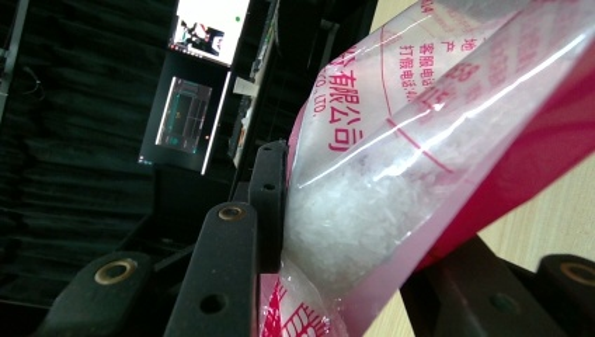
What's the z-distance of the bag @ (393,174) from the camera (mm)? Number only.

67

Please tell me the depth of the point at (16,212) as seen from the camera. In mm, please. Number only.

1909

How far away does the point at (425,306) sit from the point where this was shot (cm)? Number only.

6.5

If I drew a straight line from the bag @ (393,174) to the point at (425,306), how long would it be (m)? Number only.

0.029

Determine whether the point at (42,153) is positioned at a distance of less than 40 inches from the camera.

No.

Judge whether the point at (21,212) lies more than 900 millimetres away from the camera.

Yes.

